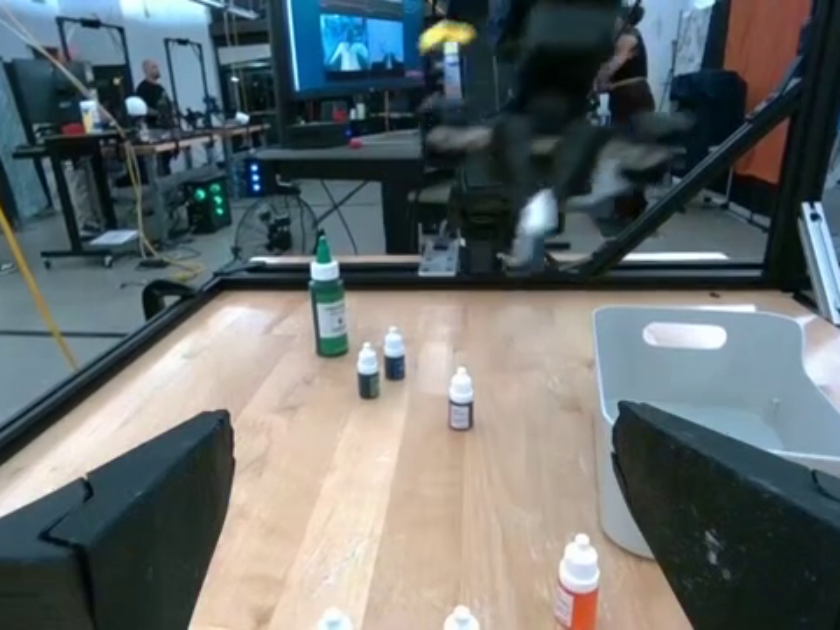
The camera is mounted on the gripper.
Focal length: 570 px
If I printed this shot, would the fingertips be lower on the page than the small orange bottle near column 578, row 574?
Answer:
No.
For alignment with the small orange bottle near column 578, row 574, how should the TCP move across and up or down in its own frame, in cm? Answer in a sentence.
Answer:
Go 8.7cm to the right and 14.4cm down.
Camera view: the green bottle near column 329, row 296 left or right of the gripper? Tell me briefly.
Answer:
Should be left.
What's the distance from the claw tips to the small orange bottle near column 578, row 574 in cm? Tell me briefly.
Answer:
20.0cm, roughly.
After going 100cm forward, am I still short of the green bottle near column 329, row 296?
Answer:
no
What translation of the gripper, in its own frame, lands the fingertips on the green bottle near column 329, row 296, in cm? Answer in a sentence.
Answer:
The gripper should go 4.8cm to the left, 11.2cm down and 43.3cm forward.
